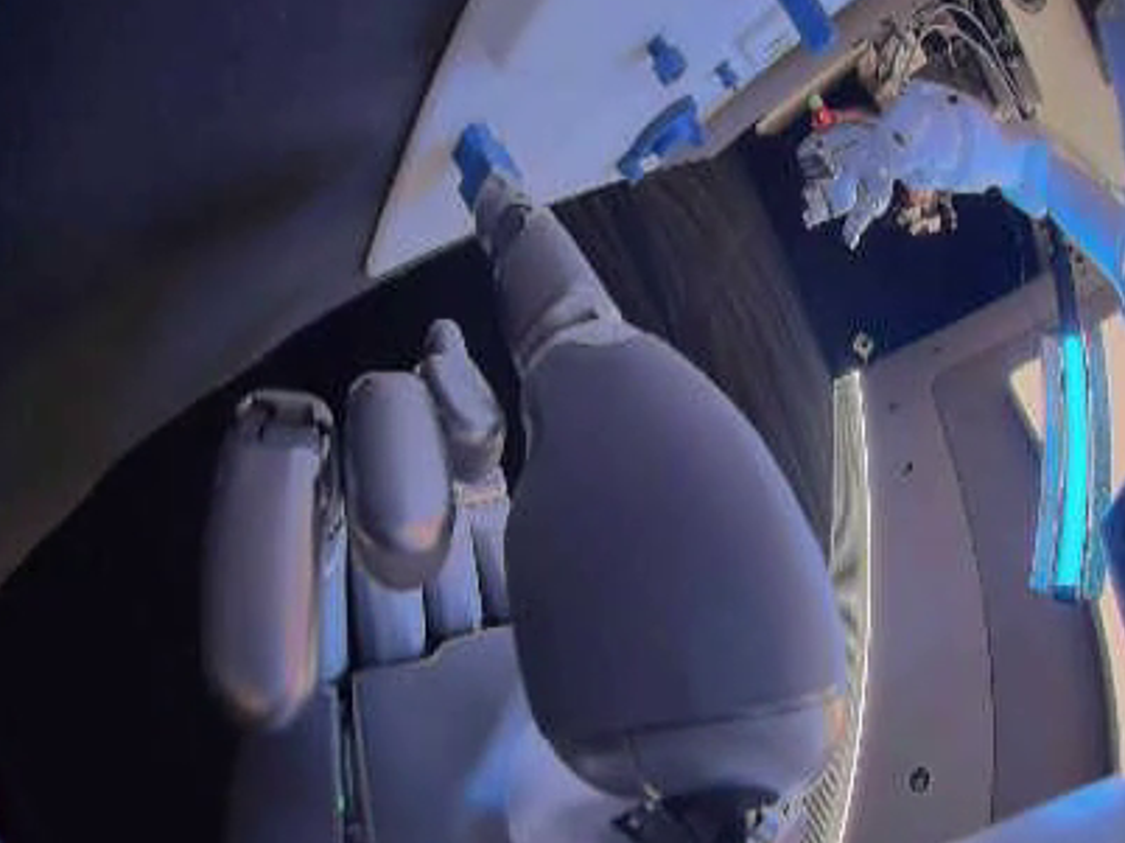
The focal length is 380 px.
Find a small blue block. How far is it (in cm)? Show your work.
Pixel: (477, 152)
Edge pixels: (459, 174), (502, 144)
Apparent span = sqrt((502 - 459)^2 + (174 - 144)^2) = 52 px
Real span ≈ 1.9 cm
Distance from the camera = focal length * real span / apparent span = 380 * 1.9 / 52 = 13.9 cm
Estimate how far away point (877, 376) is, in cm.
216.3
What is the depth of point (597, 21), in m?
0.10
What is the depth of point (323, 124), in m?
0.09
